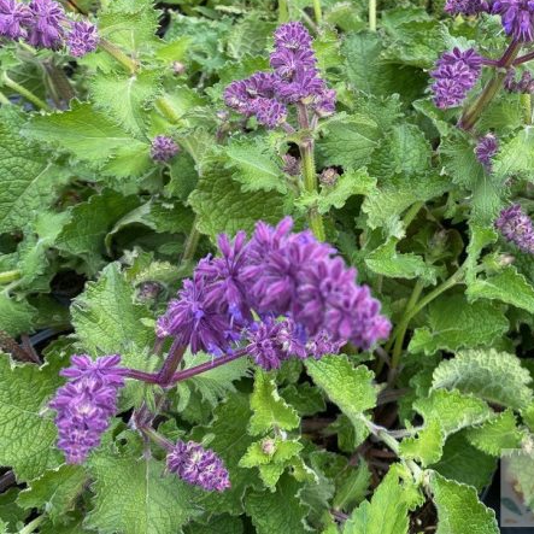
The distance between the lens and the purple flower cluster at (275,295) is 344 mm.
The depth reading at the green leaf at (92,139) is 563 mm.
